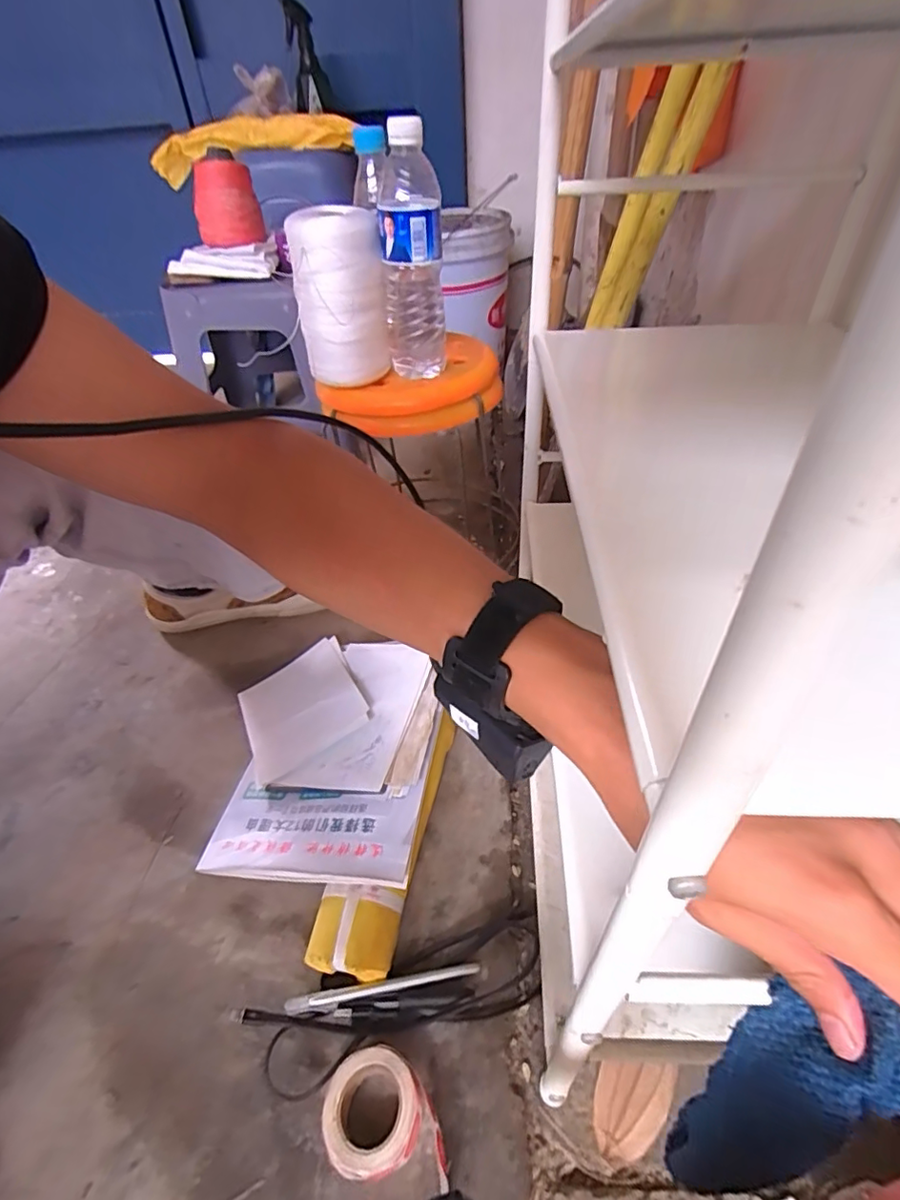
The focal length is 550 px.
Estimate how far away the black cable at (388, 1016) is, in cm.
41.5
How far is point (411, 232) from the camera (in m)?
0.547
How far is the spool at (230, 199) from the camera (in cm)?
87.1
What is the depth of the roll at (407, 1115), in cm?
36.7
